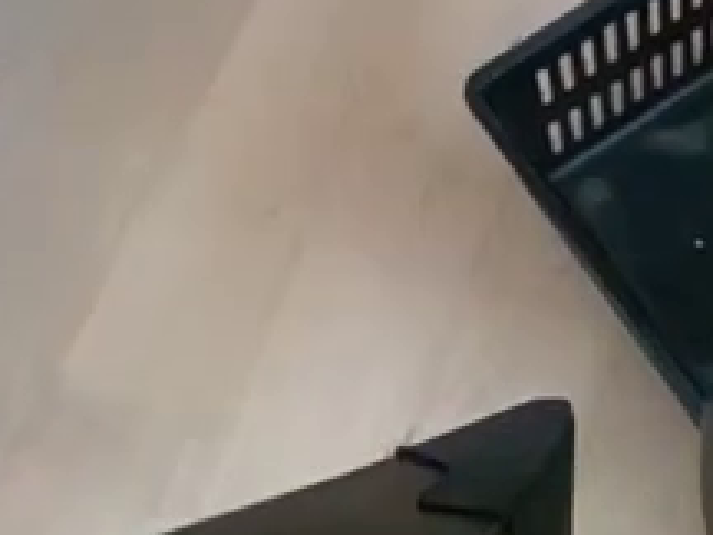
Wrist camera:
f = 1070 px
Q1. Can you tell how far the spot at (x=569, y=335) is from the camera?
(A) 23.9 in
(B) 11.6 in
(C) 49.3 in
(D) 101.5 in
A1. (B) 11.6 in

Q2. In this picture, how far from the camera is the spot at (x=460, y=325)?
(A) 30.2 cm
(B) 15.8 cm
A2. (A) 30.2 cm

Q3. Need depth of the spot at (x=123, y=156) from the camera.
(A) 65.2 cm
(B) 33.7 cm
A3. (B) 33.7 cm

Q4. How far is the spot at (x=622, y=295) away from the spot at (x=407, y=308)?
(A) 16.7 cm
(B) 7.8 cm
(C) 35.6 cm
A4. (B) 7.8 cm

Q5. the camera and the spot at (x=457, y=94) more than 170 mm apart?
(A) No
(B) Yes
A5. (B) Yes

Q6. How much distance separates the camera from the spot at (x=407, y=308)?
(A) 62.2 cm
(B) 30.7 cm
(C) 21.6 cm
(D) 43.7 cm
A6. (B) 30.7 cm

